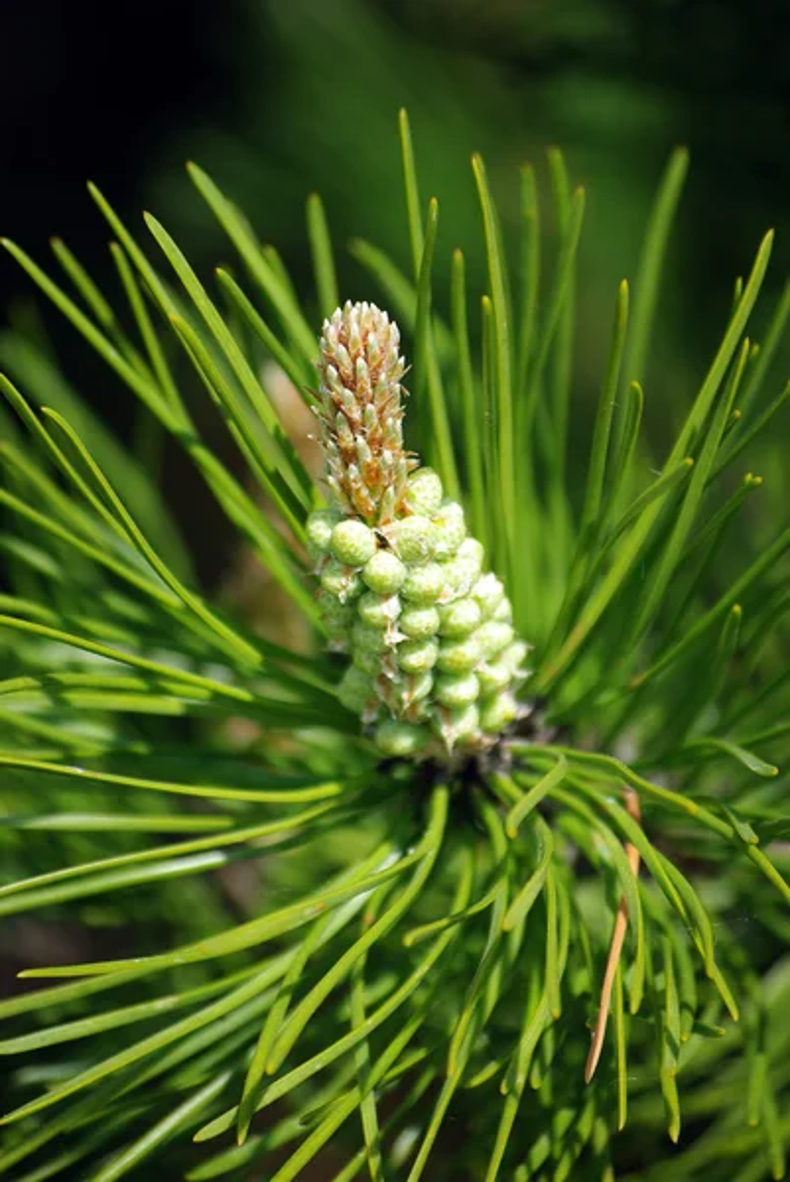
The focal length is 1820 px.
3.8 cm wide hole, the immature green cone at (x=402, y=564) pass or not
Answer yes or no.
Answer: yes
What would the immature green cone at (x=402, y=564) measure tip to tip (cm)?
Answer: approx. 4.6 cm
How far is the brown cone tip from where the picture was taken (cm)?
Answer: approx. 17.9 cm
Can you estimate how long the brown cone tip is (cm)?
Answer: approx. 2.2 cm
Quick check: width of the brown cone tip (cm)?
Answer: approx. 0.8 cm
